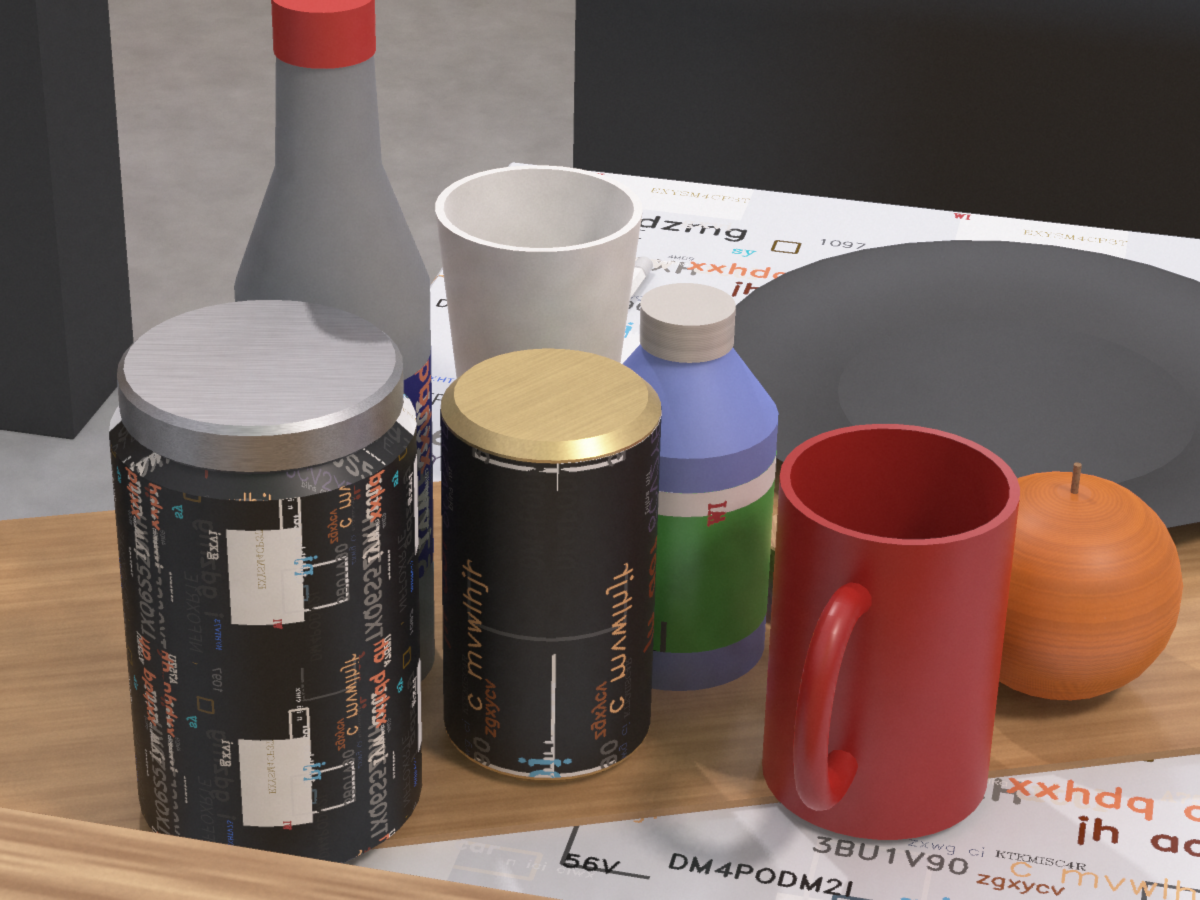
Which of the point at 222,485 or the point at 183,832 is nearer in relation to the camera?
the point at 222,485

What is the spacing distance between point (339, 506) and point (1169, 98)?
0.74 m

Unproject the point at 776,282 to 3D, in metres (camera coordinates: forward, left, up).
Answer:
(1.104, -0.073, 0.069)

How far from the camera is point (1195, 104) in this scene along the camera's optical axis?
1.35 m

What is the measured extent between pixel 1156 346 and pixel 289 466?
480 mm

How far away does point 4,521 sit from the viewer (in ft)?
3.15

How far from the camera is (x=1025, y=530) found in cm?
84.2

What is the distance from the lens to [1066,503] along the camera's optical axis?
847mm

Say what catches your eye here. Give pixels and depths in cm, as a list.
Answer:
- plate [993,357]: 107.6 cm
- bottle [707,489]: 83.8 cm

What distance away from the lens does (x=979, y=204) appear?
140.0 centimetres

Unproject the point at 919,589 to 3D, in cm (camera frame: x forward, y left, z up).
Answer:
(76.4, -9.1, -4.0)

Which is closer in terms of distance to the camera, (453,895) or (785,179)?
(453,895)

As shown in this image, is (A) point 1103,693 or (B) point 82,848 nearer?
(B) point 82,848

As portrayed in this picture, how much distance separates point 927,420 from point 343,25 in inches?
13.75

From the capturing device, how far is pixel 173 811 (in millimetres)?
780

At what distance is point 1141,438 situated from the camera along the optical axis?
1.02 metres

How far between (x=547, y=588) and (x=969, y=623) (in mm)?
124

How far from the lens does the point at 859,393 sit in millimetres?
1047
